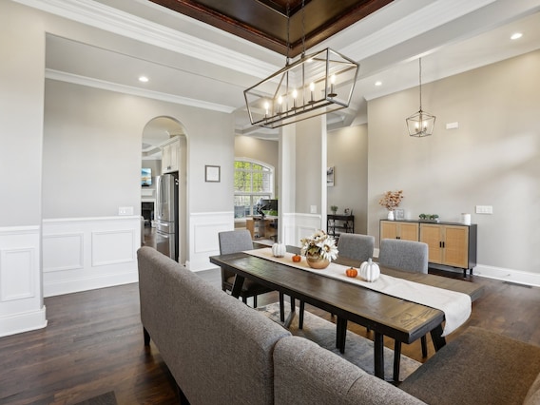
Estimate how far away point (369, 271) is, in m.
1.862
